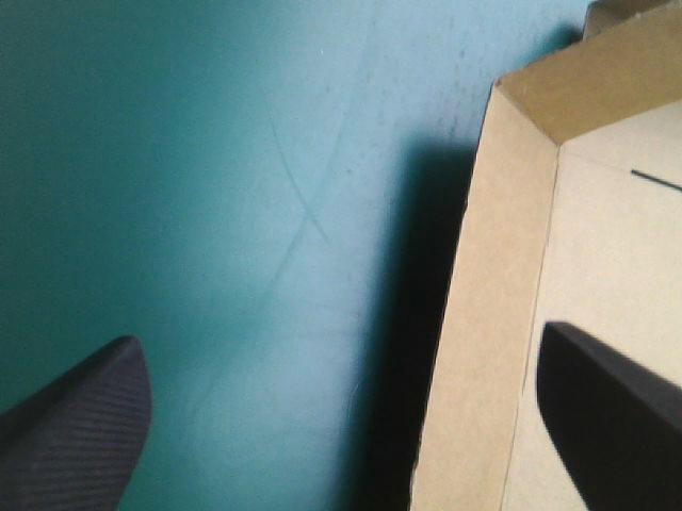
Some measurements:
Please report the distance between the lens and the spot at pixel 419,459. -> Around 24.8 cm.
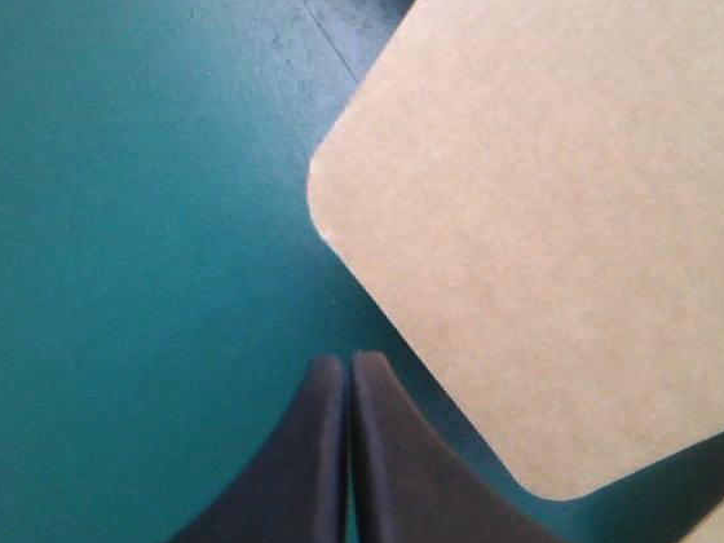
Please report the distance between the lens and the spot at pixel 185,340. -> Around 24.3 cm.
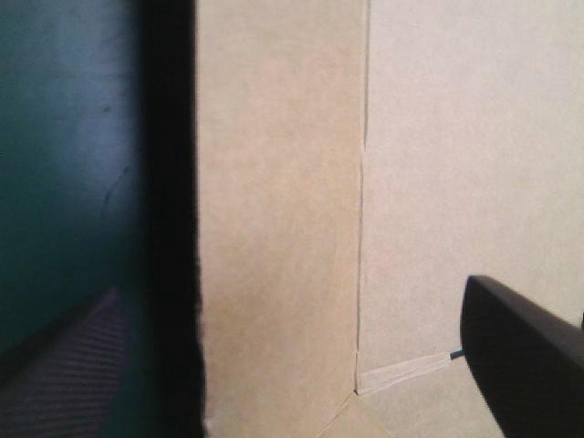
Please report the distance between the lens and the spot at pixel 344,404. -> Around 20.7 cm.
